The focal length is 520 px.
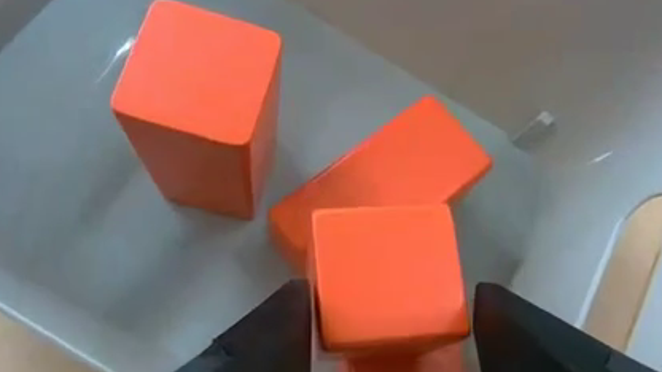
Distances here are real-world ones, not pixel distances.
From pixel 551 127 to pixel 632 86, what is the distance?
3.5cm

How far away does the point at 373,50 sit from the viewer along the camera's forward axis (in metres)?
0.187

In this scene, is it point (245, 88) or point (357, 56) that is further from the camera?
point (357, 56)

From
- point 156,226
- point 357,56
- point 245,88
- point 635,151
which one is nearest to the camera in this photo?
point 245,88

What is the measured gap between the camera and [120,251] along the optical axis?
15.7cm

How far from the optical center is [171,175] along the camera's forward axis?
13.9 cm

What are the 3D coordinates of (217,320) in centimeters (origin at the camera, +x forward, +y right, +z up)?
(15.3, -3.4, -4.0)

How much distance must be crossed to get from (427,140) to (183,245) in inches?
3.14

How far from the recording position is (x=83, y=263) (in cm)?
15.5

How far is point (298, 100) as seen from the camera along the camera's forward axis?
0.178 m

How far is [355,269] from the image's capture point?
100mm

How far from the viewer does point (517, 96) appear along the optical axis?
17.0 cm

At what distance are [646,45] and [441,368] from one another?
0.098 m

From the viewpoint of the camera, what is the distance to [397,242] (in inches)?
4.01

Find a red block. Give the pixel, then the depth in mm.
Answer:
(387,279), 100 mm

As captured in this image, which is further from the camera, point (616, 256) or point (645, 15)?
point (616, 256)

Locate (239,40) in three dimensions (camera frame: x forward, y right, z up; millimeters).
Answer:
(117, -20, 32)
